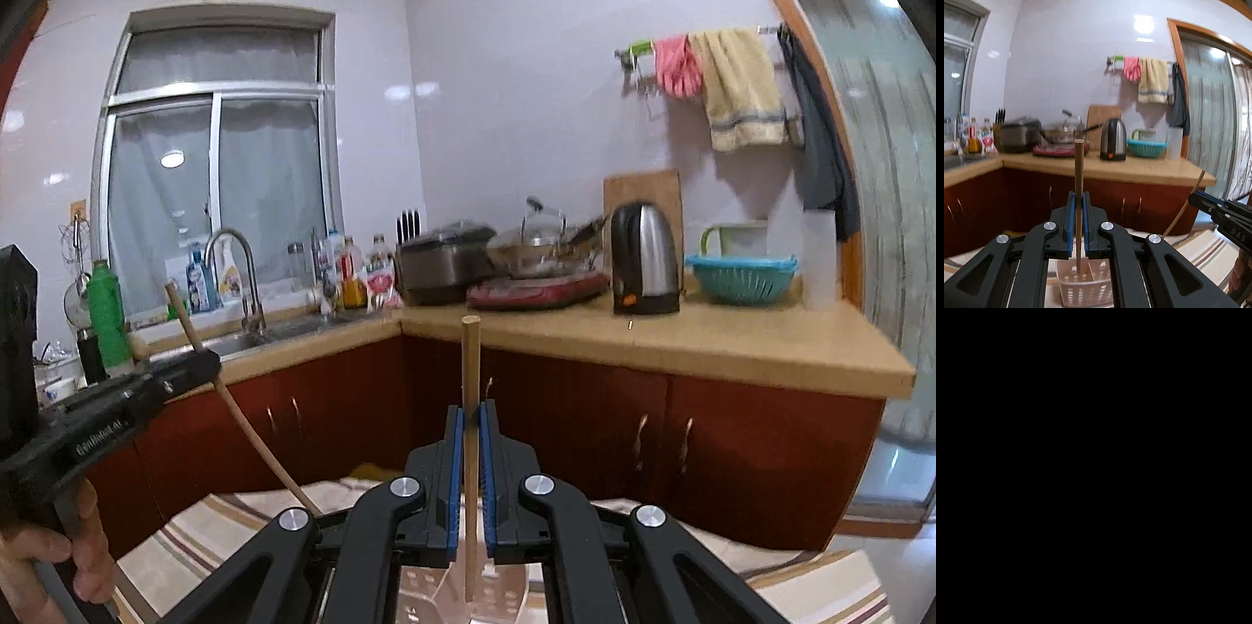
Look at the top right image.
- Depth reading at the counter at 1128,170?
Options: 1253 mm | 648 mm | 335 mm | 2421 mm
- 648 mm
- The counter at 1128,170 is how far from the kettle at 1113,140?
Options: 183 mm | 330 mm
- 183 mm
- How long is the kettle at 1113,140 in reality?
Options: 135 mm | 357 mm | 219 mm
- 219 mm
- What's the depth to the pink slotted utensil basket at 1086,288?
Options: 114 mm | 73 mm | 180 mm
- 180 mm
